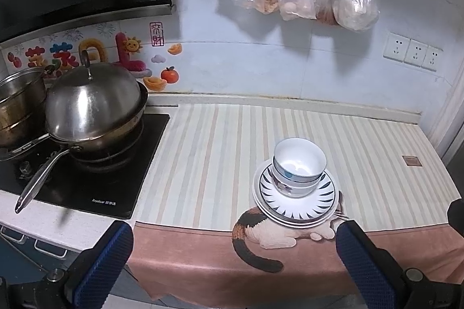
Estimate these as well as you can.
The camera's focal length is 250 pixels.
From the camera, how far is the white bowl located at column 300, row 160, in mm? 563 mm
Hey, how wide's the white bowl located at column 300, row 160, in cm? 11.7 cm
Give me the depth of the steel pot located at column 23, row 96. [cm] 52.9 cm
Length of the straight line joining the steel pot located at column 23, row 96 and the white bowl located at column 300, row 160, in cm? 79.5 cm
